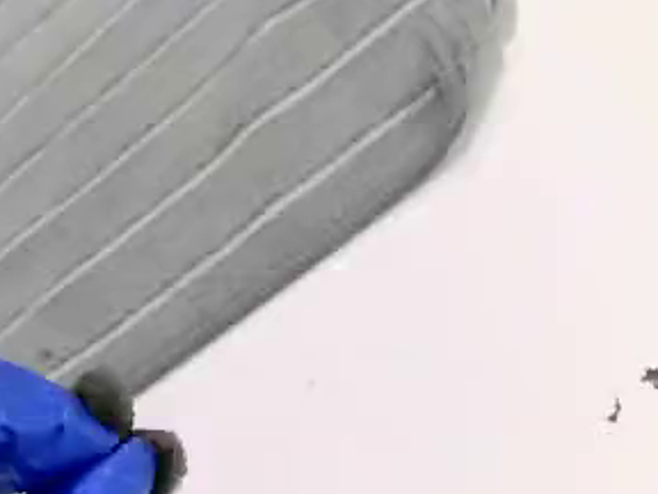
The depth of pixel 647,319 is 18.5 centimetres.
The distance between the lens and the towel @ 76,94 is 28.3 centimetres.
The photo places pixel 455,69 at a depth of 22.7 centimetres.
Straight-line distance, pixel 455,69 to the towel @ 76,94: 11.1 centimetres.
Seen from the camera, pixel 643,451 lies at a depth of 17.5 centimetres.
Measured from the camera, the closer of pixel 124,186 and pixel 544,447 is pixel 544,447.
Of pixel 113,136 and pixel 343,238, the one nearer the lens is pixel 343,238.
